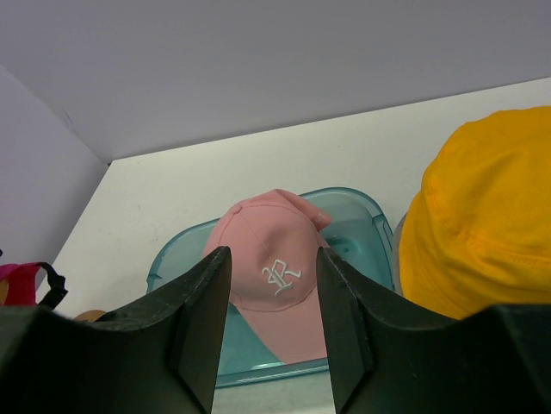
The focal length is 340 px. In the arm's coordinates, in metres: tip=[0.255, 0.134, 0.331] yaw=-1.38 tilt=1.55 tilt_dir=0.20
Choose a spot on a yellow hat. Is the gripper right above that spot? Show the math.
Yellow hat: at (482, 216)
Going straight down, the gripper lands at: (381, 390)
Offset right in the image ≈ 0.116 m
Offset up in the image ≈ 0.062 m
Image right, in the arm's axes = (cos(yaw), sin(yaw)) = (cos(-1.38), sin(-1.38)) = (0.190, -0.982)
Image up, in the arm's axes = (-sin(yaw), cos(yaw)) = (0.982, 0.190)
Move = offset right × image right + offset up × image up = 0.116 × (0.190, -0.982) + 0.062 × (0.982, 0.190) = (0.083, -0.102) m
Target = tip + move = (0.255, 0.134) + (0.083, -0.102) = (0.338, 0.032) m
Length of the move = √(0.083² + (-0.102)²) = 0.132 m
Lined up (within 0.02 m)? 0.132 ≥ 0.02, so no
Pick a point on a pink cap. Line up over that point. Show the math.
Pink cap: at (274, 259)
Going straight down, the gripper lands at: (381, 390)
Offset right in the image ≈ -0.090 m
Offset up in the image ≈ 0.136 m
Image right, in the arm's axes = (cos(yaw), sin(yaw)) = (cos(-1.38), sin(-1.38)) = (0.190, -0.982)
Image up, in the arm's axes = (-sin(yaw), cos(yaw)) = (0.982, 0.190)
Move = offset right × image right + offset up × image up = -0.090 × (0.190, -0.982) + 0.136 × (0.982, 0.190) = (0.116, 0.114) m
Target = tip + move = (0.255, 0.134) + (0.116, 0.114) = (0.371, 0.248) m
Length of the move = √(0.116² + 0.114²) = 0.163 m
Already lined up (within 0.02 m)? 0.163 ≥ 0.02, so no
